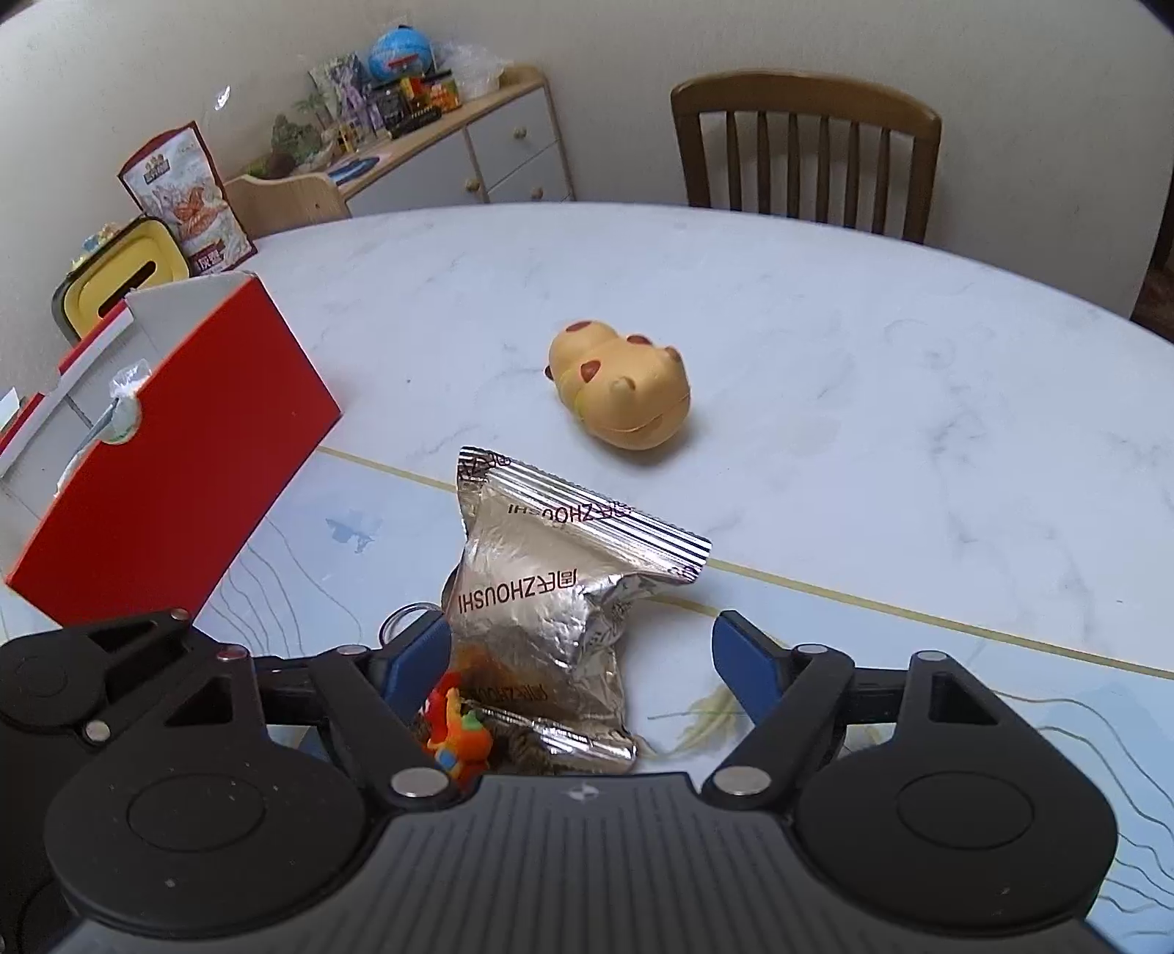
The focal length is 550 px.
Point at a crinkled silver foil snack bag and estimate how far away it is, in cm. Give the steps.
Pixel: (556, 561)
Opposite edges: (509, 710), (589, 490)
Size in the image = √((589 - 509)² + (710 - 490)²) = 234 px
Real size ≈ 8.0 cm
Depth = focal length · real size / size in the image = 550 · 8.0 / 234 = 18.8 cm
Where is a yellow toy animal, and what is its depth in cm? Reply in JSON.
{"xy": [625, 389], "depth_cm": 21.5}
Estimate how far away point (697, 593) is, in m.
0.21
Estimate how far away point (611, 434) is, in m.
0.23
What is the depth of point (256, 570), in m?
0.26
